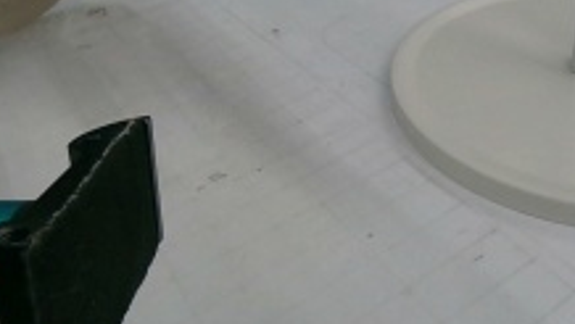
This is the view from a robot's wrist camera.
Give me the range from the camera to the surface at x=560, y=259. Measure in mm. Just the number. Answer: 218
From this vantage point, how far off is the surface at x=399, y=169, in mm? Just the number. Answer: 268
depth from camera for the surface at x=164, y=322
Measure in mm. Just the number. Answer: 223
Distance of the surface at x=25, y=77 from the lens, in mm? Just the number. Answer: 386
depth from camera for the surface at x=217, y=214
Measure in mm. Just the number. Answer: 263
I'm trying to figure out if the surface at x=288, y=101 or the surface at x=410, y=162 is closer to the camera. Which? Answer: surface at x=410, y=162
